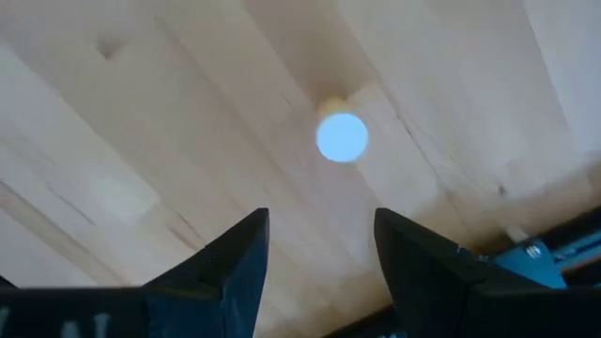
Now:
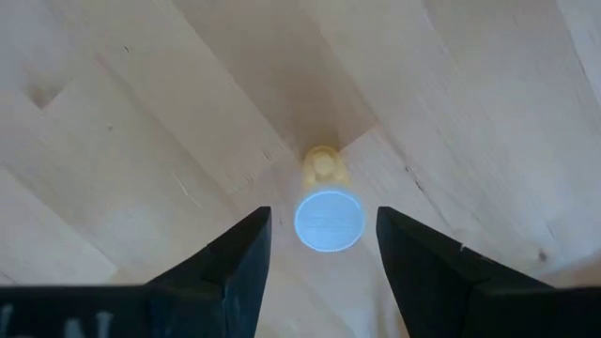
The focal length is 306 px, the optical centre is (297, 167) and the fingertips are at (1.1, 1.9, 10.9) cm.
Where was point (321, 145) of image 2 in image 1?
[332, 94]
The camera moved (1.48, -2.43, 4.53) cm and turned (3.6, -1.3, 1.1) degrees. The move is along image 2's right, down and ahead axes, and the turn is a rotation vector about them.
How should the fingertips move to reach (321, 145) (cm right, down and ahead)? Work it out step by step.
Same point in image 1: (332, 94)
Lens distortion: small
Without the rotation = (332, 94) rotated by (-3.6, 1.3, -1.1) degrees = (337, 113)
Shift in y = 113 − 145 = -32 px
Pixels from centre = 113 − 167 = -54 px
Depth = (focal length × move down − pixels from centre × move ahead) / shift = (306 × (-2.43) − (-54) × 4.53) / (-32) = (-743.58 − (-244.62)) / (-32) = -498.96 / (-32) = 15.6 cm
Right of the camera = (x − centre x) × depth / focal length = (321 − 297) × 15.6 / 306 = 1.2 cm
Down from the camera = (y − centre y) × depth / focal length = (145 − 167) × 15.6 / 306 = -1.1 cm
Offset = (right, down, depth) − fingertips = (1.2, -1.1, 15.6) − (1.1, 1.9, 10.9) = (0.1, -3.0, 4.7) cm
Is that point where the fingertips would close? no
